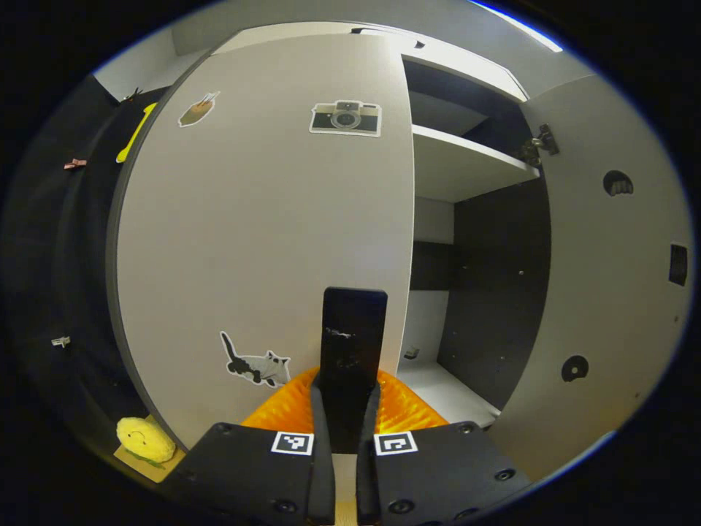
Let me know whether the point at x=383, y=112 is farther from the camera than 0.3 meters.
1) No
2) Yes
1

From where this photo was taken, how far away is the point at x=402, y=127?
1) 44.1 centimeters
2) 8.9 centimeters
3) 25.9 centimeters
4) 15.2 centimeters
4

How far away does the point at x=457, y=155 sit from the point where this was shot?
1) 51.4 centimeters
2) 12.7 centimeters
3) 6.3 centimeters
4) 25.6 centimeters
4

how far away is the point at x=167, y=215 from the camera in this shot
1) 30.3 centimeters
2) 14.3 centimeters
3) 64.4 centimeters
2

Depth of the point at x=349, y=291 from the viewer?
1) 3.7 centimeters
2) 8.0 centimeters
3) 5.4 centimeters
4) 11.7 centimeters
4

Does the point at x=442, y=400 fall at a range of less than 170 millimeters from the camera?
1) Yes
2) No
2

